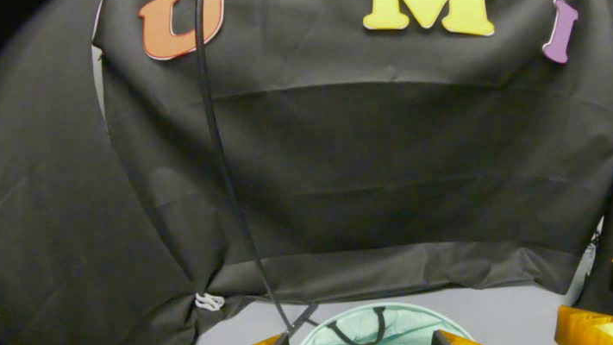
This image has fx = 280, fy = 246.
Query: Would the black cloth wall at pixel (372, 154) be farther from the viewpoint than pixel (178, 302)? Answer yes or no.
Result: no
